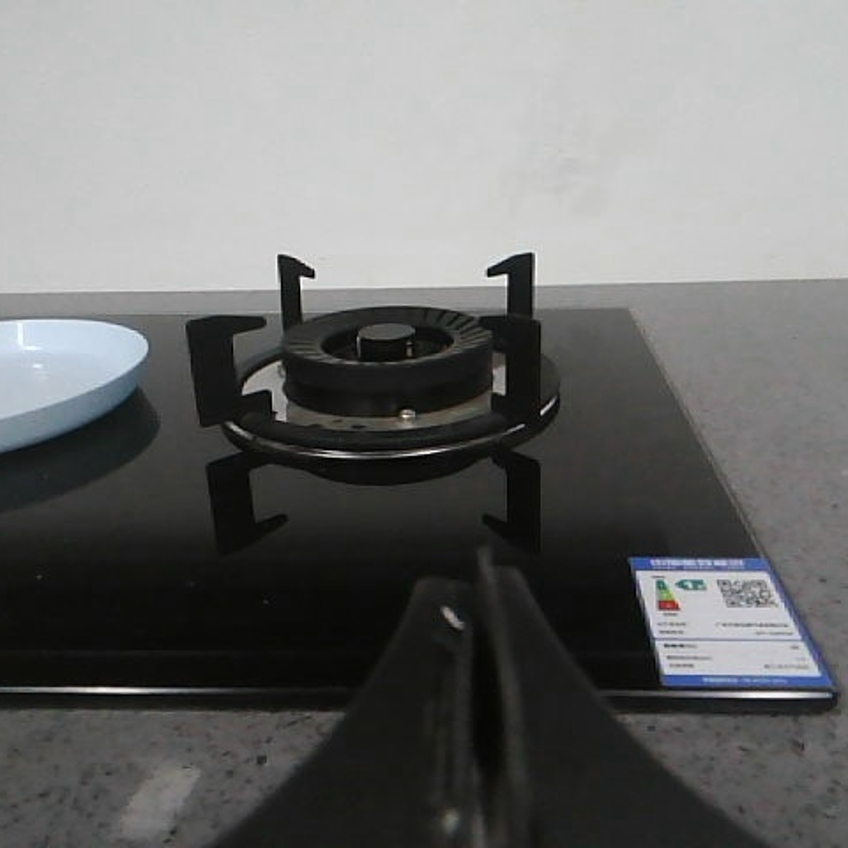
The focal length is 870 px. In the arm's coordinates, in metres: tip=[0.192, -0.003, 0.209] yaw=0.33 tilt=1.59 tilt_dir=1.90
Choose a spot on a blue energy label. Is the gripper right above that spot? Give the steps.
Blue energy label: pixel (728, 624)
Going straight down, the gripper lands: below the picture
Gap right in the picture ≈ 0.075 m
Gap up in the picture ≈ 0.133 m
Picture right, in the arm's axes = (cos(yaw), sin(yaw)) = (cos(0.33), sin(0.33)) = (0.946, 0.324)
Picture up, in the arm's axes = (-sin(yaw), cos(yaw)) = (-0.324, 0.946)
Move = gap right × picture right + gap up × picture up = 0.075 × (0.946, 0.324) + 0.133 × (-0.324, 0.946) = (0.028, 0.150) m
Target = tip + move = (0.192, -0.003) + (0.028, 0.150) = (0.220, 0.147) m
Distance to move = √(0.028² + 0.150²) = 0.153 m
Lined up (within 0.02 m)? 0.153 ≥ 0.02, so no
